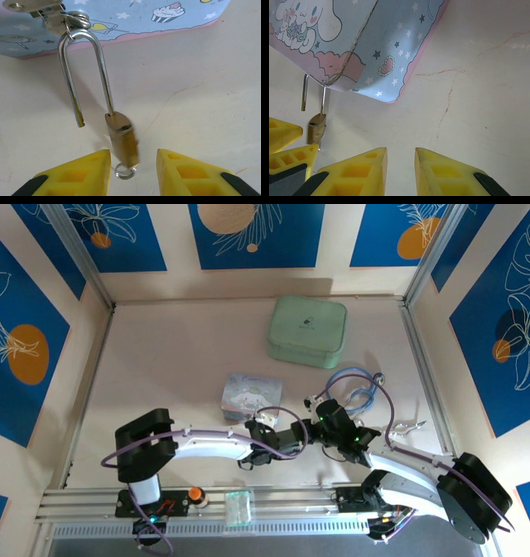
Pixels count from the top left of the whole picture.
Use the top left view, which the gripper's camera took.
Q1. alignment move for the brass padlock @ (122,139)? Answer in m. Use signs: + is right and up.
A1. -0.006, +0.010

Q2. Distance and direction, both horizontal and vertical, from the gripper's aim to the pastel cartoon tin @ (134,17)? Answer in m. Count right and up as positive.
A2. +0.000, +0.074

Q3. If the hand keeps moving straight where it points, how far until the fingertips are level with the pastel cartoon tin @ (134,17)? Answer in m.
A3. 0.025

